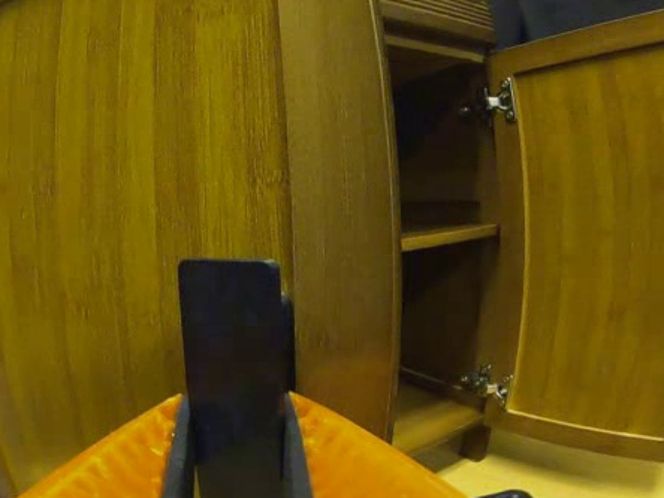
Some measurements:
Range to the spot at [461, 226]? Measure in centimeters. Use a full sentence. The picture puts the spot at [461, 226] at a depth of 55.0 centimetres.
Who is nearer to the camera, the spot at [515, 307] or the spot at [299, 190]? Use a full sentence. Looking at the spot at [515, 307] and the spot at [299, 190], what sits nearer the lens is the spot at [299, 190].
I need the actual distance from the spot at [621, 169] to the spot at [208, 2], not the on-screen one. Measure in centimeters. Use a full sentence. The 3D distance between the spot at [621, 169] and the spot at [208, 2] comes to 41.5 centimetres.
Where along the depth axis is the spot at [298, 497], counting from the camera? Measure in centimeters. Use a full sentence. The range from the camera to the spot at [298, 497] is 9.0 centimetres.
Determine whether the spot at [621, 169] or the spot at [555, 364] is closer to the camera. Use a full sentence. Out of the spot at [621, 169] and the spot at [555, 364], closest to the camera is the spot at [621, 169].
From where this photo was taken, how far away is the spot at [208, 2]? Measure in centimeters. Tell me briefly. The camera depth at the spot at [208, 2] is 15.1 centimetres.
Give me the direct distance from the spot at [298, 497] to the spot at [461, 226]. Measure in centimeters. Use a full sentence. The real-world distance between the spot at [298, 497] and the spot at [461, 226] is approximately 49.4 centimetres.
